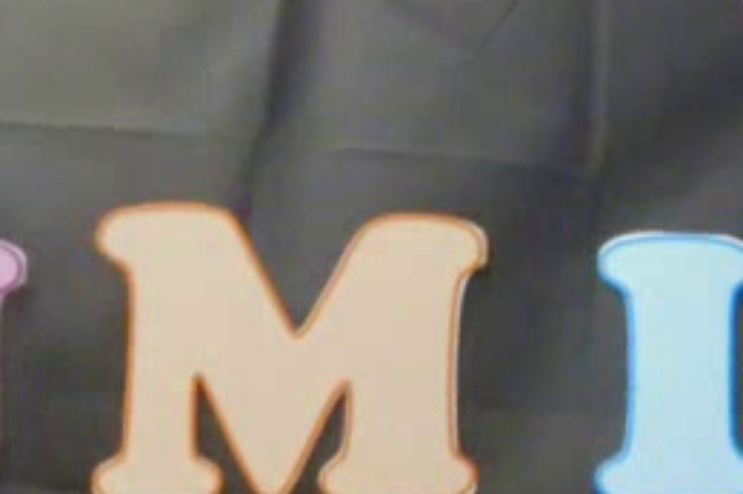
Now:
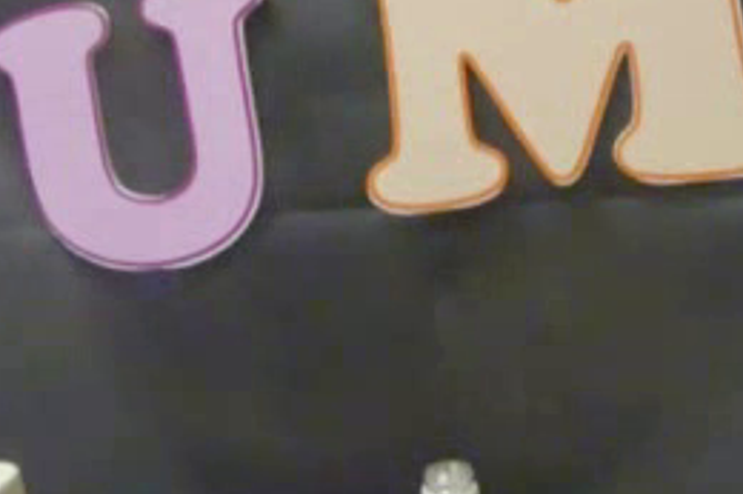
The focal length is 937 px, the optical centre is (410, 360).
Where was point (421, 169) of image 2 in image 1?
[142, 473]
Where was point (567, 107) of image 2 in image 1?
[283, 433]
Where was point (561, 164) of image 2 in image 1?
[270, 483]
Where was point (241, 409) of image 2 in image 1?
out of view
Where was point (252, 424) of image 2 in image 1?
out of view
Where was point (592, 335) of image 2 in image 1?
out of view
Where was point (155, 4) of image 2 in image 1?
out of view
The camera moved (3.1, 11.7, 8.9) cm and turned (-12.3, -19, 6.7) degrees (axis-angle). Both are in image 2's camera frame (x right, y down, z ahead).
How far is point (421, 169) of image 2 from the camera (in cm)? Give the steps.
In image 1: (142, 473)
Lens distortion: too large to triangulate
Depth ≈ 74.4 cm
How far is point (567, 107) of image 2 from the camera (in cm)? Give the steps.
In image 1: (283, 433)
Lens distortion: too large to triangulate
Depth ≈ 70.3 cm
